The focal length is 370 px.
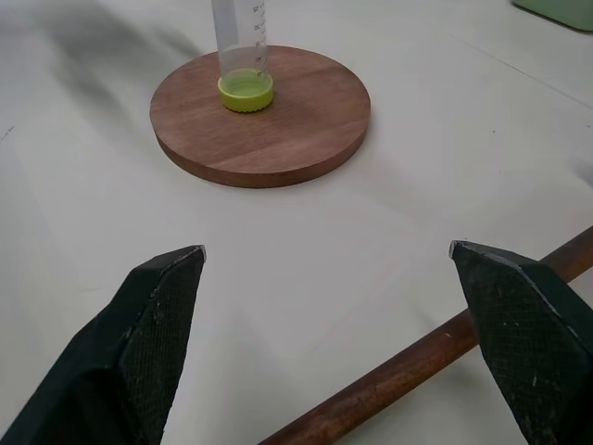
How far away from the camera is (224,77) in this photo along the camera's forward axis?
225 millimetres

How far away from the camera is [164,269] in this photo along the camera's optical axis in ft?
0.251

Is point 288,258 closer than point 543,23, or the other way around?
point 288,258

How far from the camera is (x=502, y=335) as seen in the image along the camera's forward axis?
0.255 ft

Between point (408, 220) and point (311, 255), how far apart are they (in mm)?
57

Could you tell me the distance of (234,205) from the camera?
0.201 m

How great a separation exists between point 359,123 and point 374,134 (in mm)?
17

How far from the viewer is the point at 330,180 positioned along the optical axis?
0.213m

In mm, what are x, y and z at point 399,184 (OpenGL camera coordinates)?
(64, 21, -214)

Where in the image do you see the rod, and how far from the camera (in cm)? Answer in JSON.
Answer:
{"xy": [409, 371], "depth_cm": 12.3}

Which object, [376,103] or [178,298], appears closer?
[178,298]

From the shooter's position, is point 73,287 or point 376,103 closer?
point 73,287

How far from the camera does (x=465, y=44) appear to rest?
1.087 feet

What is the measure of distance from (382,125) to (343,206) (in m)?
0.080

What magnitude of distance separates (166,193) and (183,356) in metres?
0.137

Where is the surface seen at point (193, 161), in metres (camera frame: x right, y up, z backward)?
(-0.053, 0.032, -0.205)

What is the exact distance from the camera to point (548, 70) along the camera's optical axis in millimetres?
306

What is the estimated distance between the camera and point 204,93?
24.7 centimetres
